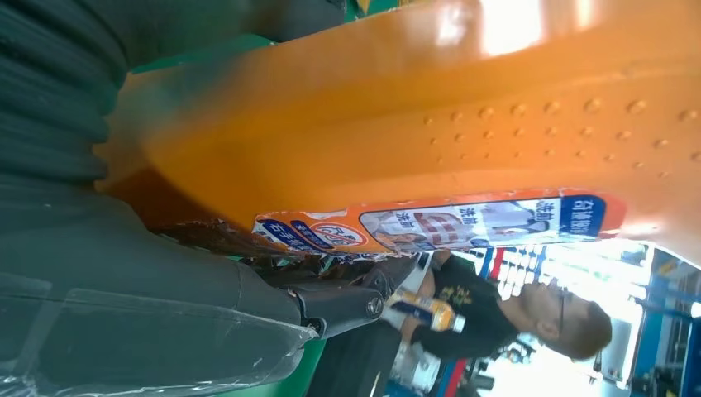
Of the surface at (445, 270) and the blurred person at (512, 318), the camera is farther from the surface at (445, 270).
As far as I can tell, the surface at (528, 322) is 42 inches from the camera.
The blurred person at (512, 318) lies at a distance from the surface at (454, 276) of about 9 inches.
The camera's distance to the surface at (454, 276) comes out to 49 inches.
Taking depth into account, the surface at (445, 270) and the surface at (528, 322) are 12 inches apart.
